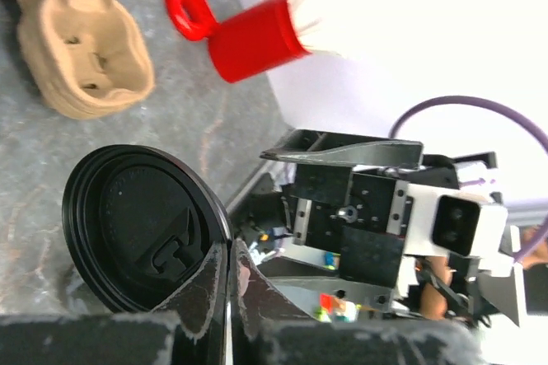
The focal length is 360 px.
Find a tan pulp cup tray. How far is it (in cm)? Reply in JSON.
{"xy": [80, 36], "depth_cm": 35.1}
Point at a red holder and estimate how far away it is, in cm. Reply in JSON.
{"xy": [252, 41], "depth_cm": 56.5}
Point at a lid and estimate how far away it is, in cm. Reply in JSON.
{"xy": [143, 212], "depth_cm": 17.3}
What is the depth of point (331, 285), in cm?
28.5
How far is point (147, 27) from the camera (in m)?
0.492
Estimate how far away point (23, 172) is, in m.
0.332
